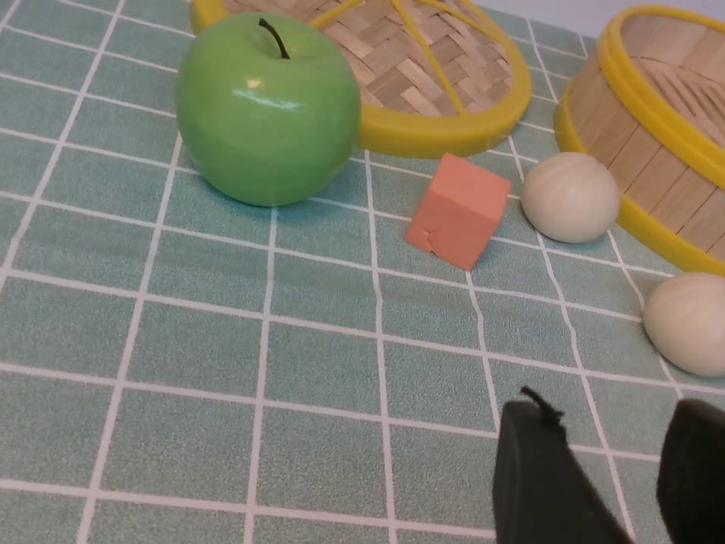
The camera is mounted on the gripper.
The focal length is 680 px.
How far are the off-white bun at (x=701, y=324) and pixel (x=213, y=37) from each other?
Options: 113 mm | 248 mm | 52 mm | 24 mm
248 mm

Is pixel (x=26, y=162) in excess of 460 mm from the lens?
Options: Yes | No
No

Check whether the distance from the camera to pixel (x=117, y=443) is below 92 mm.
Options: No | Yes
No

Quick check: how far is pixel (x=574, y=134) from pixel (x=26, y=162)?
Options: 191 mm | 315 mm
315 mm

